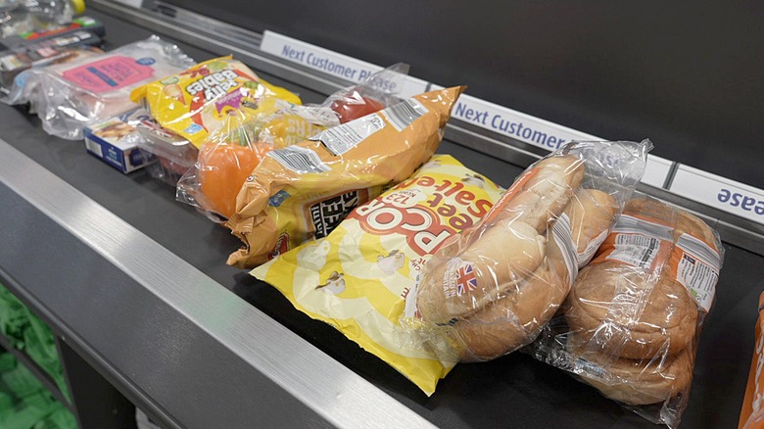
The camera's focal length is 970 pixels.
**Question:** Please compute the straight-line distance between the orange snack bag at pixel 334,174 and the orange bell pepper at pixel 226,172.
[A] 0.138 m
[B] 0.302 m
[C] 1.442 m
[D] 0.660 m
**Answer:** A

**Question:** closer one? the clear plastic bread bag at pixel 523,252 / the orange bell pepper
[A] the clear plastic bread bag
[B] the orange bell pepper
**Answer:** A

**Question:** Is the orange snack bag at pixel 334,174 nearer than 1.8 m to the camera or not?
[A] No
[B] Yes
**Answer:** B

**Question:** Need depth of point 744,311 from the camera.
[A] 4.047 m
[B] 2.653 m
[C] 1.141 m
[D] 1.740 m
**Answer:** C

**Question:** how far away is point 425,244 from the clear plastic bread bag at pixel 523,252
[A] 0.243 m
[B] 0.158 m
[C] 0.373 m
[D] 0.103 m
**Answer:** B

**Question:** At what distance from the camera does point 425,244 appear?
[A] 2.163 m
[B] 1.084 m
[C] 1.531 m
[D] 3.056 m
**Answer:** B

**Question:** Calculate the distance from point 581,93 to point 744,311.
[A] 0.443 m
[B] 0.726 m
**Answer:** A

**Question:** Estimate how far from the lens point 549,86 is.
[A] 1.479 m
[B] 0.729 m
[C] 0.177 m
[D] 0.360 m
**Answer:** A

